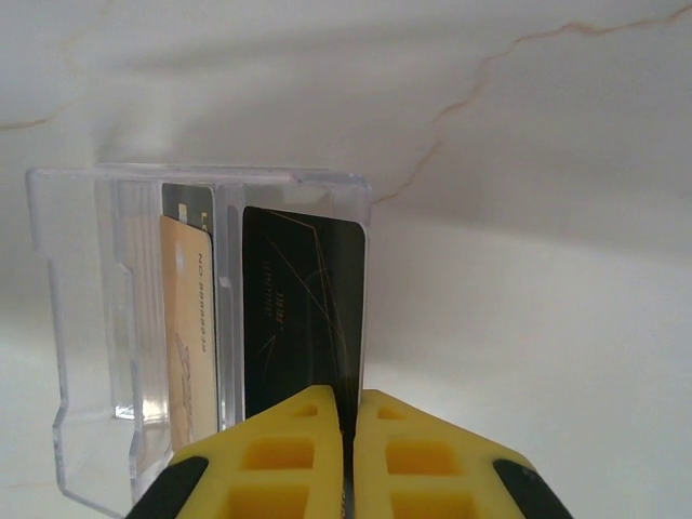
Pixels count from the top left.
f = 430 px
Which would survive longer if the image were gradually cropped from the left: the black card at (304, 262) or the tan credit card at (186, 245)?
The black card.
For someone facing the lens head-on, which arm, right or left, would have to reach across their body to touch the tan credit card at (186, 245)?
Left.
